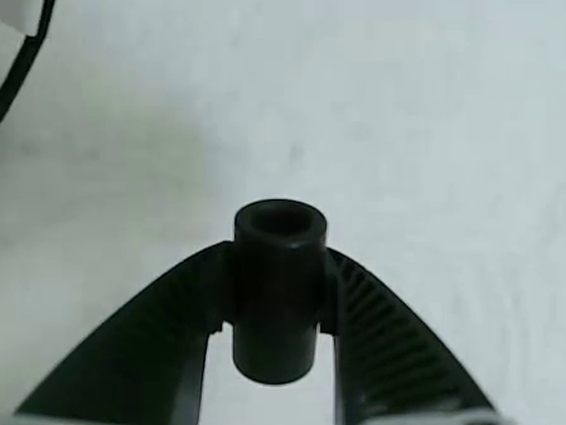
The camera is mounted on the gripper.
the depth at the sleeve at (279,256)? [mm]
116 millimetres.
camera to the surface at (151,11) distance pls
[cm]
18 centimetres.
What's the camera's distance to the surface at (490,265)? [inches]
7 inches.
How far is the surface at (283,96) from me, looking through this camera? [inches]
7 inches.
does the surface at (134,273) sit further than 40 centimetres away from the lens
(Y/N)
N.
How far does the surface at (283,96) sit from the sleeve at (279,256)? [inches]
3 inches.
